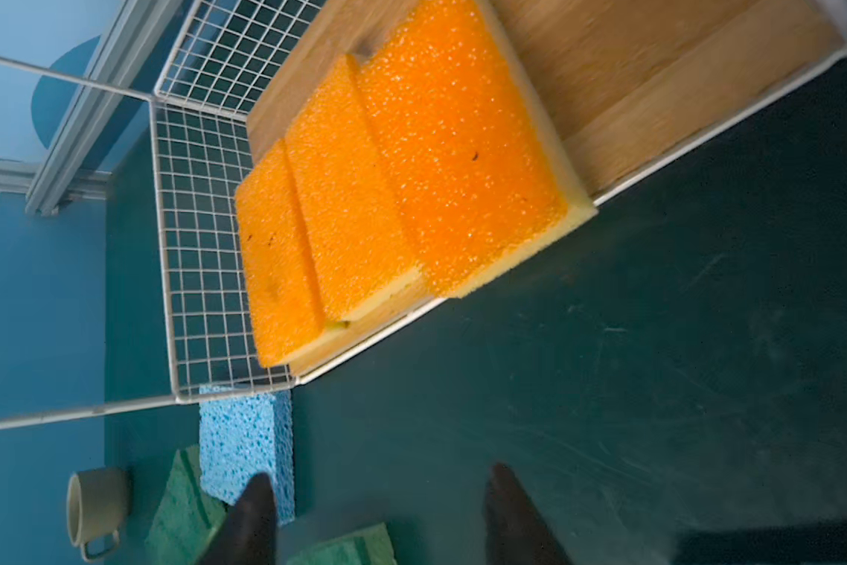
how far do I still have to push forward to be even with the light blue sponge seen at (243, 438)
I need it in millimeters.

The light blue sponge seen at (243, 438): 189 millimeters.

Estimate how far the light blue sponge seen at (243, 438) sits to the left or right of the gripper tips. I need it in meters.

0.089 meters to the left or so.

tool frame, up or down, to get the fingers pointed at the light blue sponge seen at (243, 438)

Move the gripper down.

